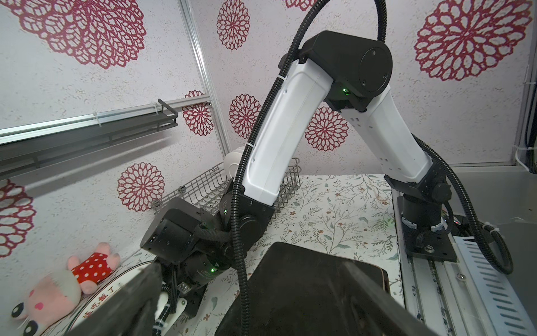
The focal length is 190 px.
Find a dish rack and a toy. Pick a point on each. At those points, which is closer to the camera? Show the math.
Dish rack: at (202, 191), depth: about 90.2 cm
Toy: at (53, 299), depth: about 43.7 cm
Depths: 43.7 < 90.2
Closer: toy
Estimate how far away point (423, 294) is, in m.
0.305
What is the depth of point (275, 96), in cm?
25.6
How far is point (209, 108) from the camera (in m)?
0.984
